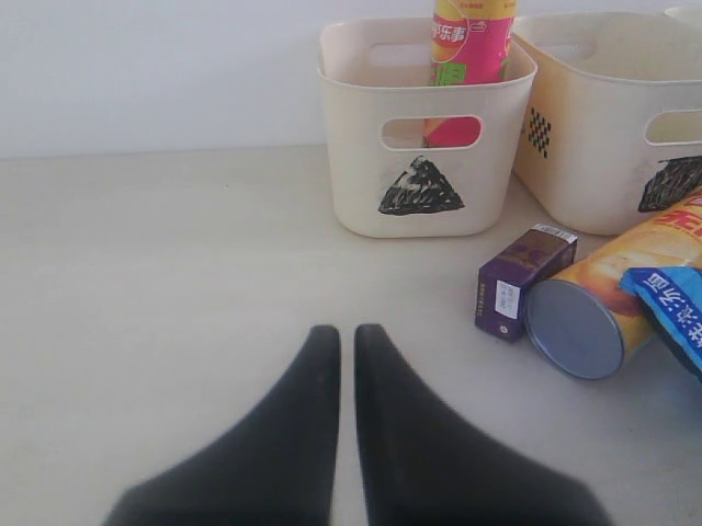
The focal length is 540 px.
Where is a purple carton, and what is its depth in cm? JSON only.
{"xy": [521, 281], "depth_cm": 35.6}
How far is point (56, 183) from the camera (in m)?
0.607
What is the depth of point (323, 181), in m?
0.598
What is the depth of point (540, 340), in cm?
37.6
